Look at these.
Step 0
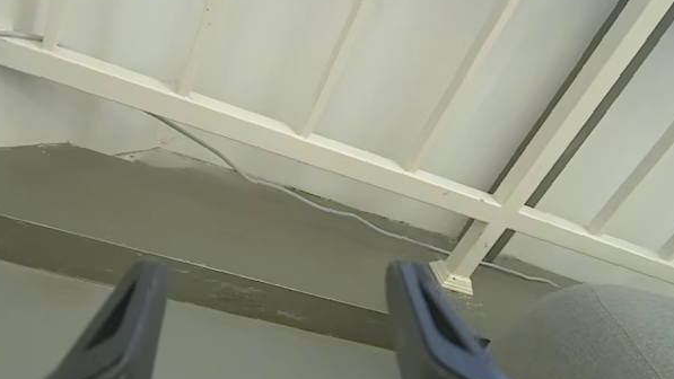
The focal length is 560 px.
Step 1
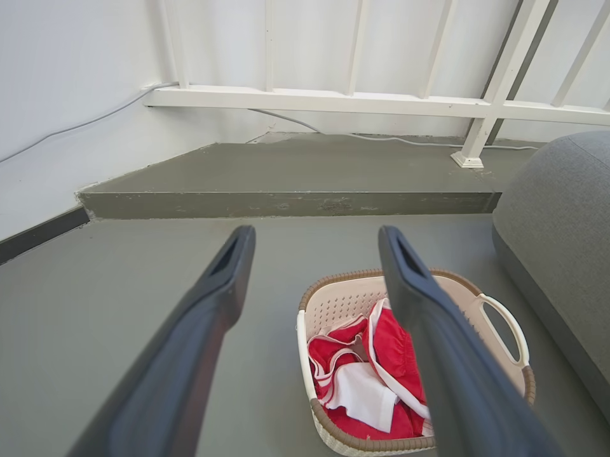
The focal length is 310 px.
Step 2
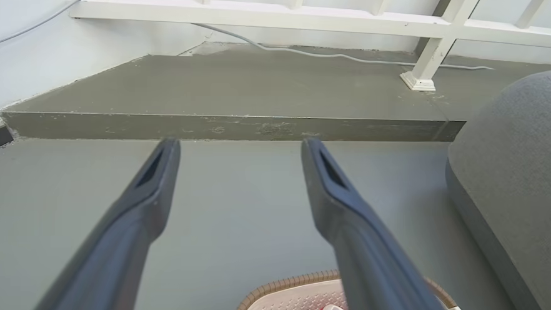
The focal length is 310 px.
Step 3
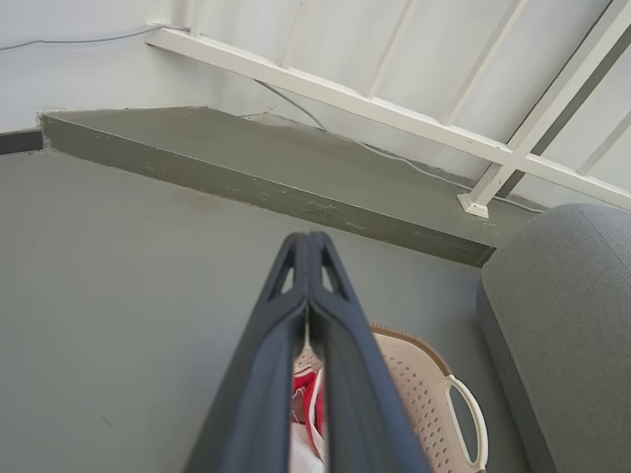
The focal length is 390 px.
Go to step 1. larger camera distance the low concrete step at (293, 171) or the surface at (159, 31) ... low concrete step at (293, 171)
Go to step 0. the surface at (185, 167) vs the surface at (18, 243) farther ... surface at (185, 167)
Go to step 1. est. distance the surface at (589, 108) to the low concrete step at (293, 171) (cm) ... 89.6
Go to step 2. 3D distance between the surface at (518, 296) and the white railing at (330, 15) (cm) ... 60.5
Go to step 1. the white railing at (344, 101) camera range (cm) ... 74.3
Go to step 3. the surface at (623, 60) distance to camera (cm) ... 98.7
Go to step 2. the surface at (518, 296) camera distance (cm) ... 52.6
